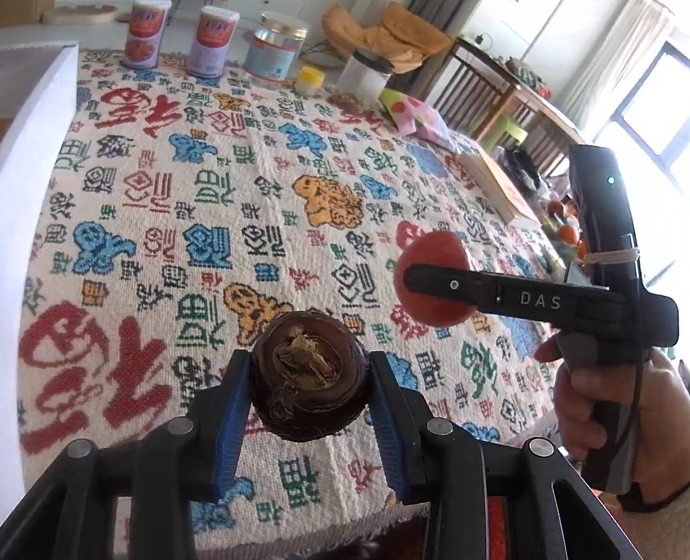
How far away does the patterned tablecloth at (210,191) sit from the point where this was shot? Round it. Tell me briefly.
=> The patterned tablecloth at (210,191) sits 34 cm from the camera.
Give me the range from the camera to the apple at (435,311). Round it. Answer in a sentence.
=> From the viewpoint of this photo, the apple at (435,311) is 24 cm away.
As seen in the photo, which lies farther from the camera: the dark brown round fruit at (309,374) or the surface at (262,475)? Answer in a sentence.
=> Depth comparison of the dark brown round fruit at (309,374) and the surface at (262,475): the farther is the surface at (262,475).
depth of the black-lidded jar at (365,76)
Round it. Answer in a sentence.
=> The black-lidded jar at (365,76) lies at roughly 56 cm from the camera.
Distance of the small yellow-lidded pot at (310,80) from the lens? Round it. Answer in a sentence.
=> The range from the camera to the small yellow-lidded pot at (310,80) is 55 cm.
